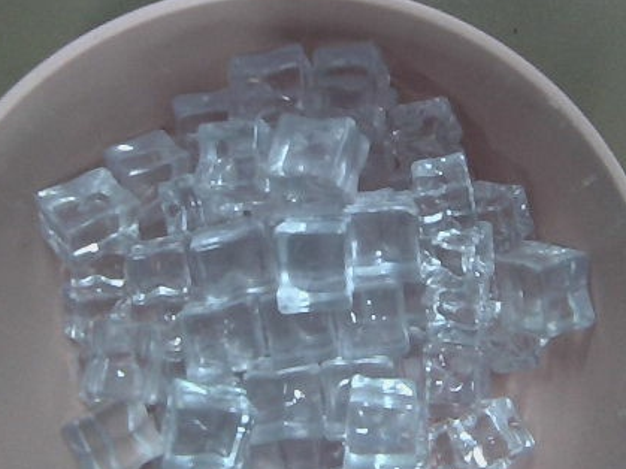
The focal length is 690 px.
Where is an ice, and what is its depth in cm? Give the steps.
Position in the image: (208, 423)
Endpoints: (163, 424), (250, 436)
Size in the image = sqrt((250 - 163)**2 + (436 - 424)**2) = 88 px
Real size ~ 2.9 cm
Depth = focal length * real size / size in the image = 690 * 2.9 / 88 = 22.7 cm
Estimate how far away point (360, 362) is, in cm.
22.0
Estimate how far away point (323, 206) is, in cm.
21.0
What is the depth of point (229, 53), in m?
0.207
